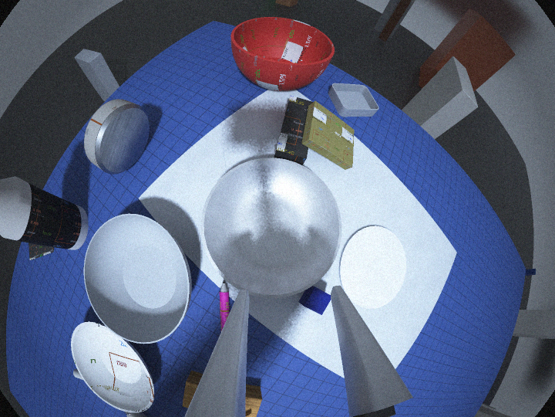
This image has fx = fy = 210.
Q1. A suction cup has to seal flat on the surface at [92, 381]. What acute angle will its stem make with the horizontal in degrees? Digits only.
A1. 33

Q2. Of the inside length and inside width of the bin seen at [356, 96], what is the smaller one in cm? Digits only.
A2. 5.2

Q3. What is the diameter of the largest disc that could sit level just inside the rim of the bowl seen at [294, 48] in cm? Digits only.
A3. 13.6

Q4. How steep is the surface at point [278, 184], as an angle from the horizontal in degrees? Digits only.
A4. 34

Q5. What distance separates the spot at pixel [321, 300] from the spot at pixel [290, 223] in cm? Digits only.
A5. 8.9

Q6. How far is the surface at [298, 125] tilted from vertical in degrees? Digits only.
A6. 90

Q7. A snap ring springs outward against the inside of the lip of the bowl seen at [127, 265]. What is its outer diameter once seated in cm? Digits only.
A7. 12.0

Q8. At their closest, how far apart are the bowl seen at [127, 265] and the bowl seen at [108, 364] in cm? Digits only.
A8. 0.7

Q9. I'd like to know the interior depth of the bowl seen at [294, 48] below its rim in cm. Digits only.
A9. 7.0

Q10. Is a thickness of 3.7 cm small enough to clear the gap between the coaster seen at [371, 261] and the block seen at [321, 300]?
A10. no

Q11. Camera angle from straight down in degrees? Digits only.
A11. 16

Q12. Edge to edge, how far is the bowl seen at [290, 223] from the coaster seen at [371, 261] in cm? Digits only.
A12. 2.9

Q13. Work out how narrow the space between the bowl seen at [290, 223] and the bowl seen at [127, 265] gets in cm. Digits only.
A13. 1.9

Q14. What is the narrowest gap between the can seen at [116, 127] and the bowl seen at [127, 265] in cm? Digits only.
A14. 6.0

